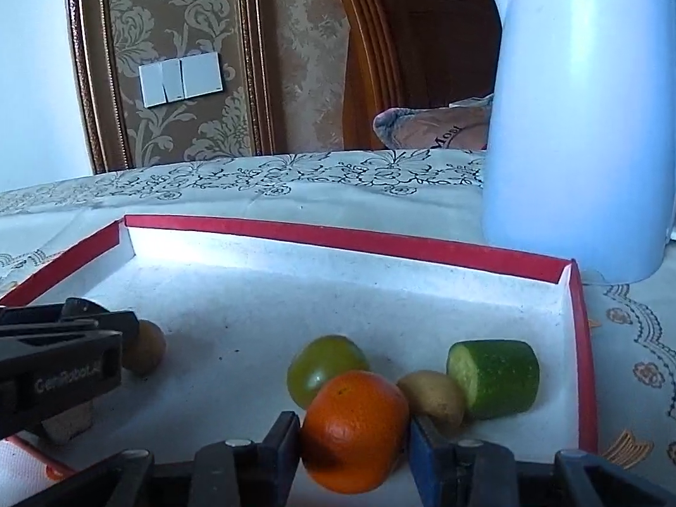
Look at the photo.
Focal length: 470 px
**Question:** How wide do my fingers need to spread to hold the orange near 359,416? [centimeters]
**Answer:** 2.9 centimeters

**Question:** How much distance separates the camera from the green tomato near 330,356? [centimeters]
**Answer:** 18.4 centimeters

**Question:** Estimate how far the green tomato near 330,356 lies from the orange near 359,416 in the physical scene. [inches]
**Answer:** 2.3 inches

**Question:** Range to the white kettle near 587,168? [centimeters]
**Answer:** 26.1 centimeters

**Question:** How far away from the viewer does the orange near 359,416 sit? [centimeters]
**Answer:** 12.7 centimeters

